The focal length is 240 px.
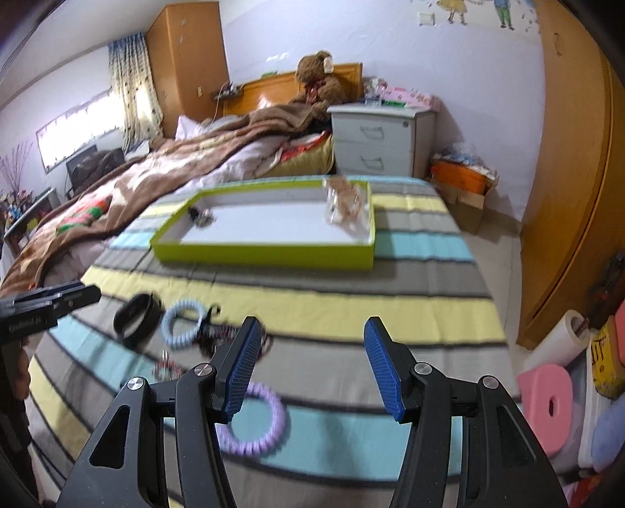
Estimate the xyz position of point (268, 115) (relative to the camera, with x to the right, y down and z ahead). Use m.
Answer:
(-0.215, -0.753, 1.055)

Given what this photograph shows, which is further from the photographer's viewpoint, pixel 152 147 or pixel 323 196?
pixel 152 147

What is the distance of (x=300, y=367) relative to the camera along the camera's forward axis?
0.540 ft

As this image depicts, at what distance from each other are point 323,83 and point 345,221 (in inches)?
44.49

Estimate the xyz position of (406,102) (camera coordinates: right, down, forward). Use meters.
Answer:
(0.469, -0.782, 0.921)

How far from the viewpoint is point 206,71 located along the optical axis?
1569 mm

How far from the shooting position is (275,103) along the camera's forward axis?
61.02 inches

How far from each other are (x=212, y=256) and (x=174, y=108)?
2.431m

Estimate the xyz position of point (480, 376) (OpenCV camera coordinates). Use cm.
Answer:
(12.8, 8.5, 13.2)

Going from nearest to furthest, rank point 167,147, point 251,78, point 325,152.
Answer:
point 325,152, point 167,147, point 251,78

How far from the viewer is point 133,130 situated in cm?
182.3

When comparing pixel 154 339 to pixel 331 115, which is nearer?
pixel 154 339

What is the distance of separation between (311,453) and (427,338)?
12.1 cm

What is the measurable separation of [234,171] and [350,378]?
74.7 cm

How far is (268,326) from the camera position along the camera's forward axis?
0.195 metres

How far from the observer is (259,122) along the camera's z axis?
1.065m

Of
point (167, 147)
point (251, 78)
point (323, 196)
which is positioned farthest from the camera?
point (251, 78)

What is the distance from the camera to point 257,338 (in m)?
0.108

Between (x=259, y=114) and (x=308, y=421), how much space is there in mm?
1340

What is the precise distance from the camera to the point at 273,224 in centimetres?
31.5

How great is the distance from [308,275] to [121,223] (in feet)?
2.085

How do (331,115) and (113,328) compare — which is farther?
(331,115)

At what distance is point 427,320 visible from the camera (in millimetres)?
179
